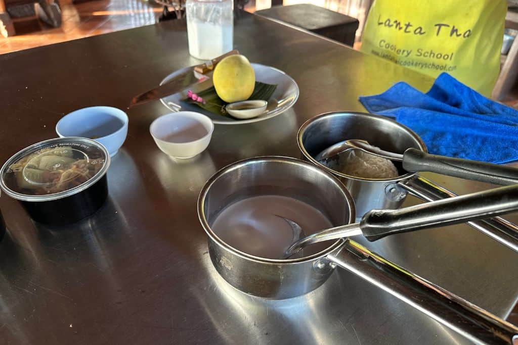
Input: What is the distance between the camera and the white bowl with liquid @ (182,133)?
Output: Around 0.657 metres
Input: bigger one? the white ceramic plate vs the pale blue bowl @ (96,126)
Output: The white ceramic plate
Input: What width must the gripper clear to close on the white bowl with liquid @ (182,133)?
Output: Around 0.083 metres
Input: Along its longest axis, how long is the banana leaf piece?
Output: Around 0.135 metres
